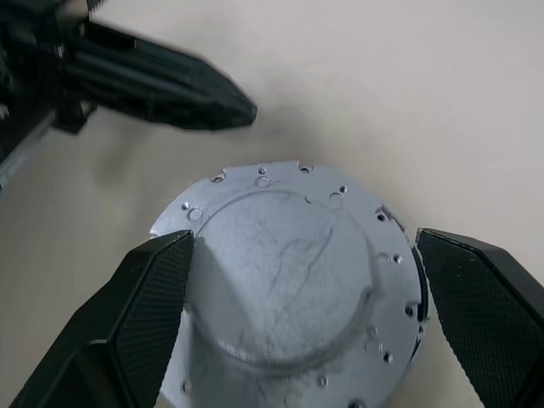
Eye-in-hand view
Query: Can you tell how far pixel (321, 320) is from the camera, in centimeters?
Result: 8.9 cm
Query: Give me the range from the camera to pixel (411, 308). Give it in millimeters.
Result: 91 mm
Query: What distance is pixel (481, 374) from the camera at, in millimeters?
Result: 69 mm
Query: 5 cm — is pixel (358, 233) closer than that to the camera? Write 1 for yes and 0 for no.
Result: 0
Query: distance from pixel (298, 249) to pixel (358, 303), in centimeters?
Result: 2.2 cm
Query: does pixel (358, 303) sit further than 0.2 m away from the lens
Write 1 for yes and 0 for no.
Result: 0
